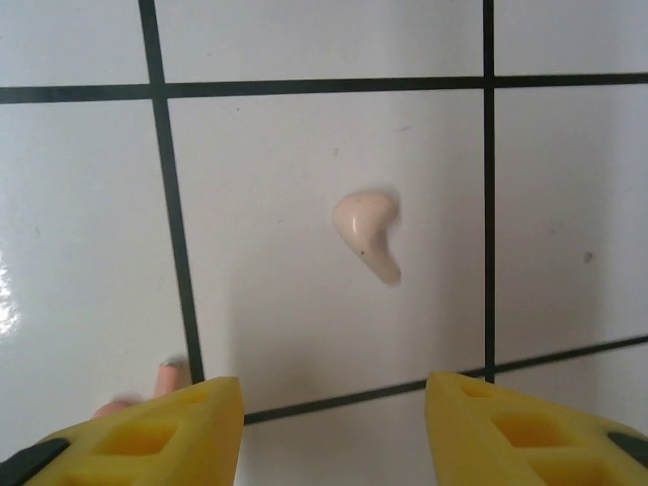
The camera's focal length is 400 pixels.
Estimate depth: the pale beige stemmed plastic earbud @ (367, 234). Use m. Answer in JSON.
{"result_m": 0.126}

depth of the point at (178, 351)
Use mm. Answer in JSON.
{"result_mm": 118}

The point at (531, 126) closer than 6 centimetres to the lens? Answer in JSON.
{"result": false}

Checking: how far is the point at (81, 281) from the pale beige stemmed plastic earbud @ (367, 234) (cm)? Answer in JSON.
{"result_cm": 8.3}

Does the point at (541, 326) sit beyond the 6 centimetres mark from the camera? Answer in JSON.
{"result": true}

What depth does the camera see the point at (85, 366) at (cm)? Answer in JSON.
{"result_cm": 11.3}

